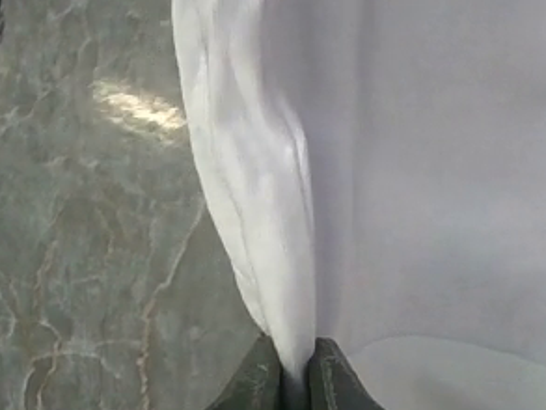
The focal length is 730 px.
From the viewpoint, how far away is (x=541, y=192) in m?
0.16

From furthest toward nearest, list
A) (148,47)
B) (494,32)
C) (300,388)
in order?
(148,47)
(494,32)
(300,388)

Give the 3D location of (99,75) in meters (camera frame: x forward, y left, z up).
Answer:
(0.201, 0.046, 0.035)

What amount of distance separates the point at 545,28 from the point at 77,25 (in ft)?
0.39

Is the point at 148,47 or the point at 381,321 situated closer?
the point at 381,321

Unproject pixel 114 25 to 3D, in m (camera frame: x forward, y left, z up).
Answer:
(0.198, 0.042, 0.047)

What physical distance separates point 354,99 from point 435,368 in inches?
2.62

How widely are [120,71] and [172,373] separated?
85 mm

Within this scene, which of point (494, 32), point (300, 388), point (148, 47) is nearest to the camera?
point (300, 388)

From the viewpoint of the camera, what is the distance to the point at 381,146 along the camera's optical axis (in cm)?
17.0

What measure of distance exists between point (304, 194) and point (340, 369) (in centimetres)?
3.5

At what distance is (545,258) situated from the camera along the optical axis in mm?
163

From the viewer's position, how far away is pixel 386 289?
6.79 inches

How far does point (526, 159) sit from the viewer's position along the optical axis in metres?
0.16

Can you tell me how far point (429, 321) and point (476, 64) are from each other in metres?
0.06

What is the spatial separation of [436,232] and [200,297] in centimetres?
7.0

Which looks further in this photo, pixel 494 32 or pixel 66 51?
pixel 66 51

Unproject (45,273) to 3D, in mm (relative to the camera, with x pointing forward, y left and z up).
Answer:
(216, 67, -20)

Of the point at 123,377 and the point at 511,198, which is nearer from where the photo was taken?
the point at 511,198

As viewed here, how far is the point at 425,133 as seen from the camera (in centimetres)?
16.8

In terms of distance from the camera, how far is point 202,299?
7.97 inches

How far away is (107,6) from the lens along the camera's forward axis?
198mm

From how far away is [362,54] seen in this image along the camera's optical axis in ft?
0.56
